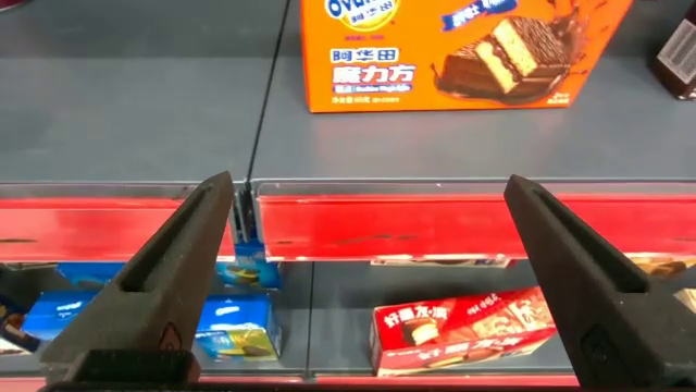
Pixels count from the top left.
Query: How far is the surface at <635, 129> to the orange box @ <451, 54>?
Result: 13.0 centimeters
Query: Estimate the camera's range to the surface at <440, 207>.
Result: 19.3 centimeters
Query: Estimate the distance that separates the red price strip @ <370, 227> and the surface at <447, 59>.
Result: 10.6 centimeters
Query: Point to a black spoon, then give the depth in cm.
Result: I don't see any black spoon in this image.
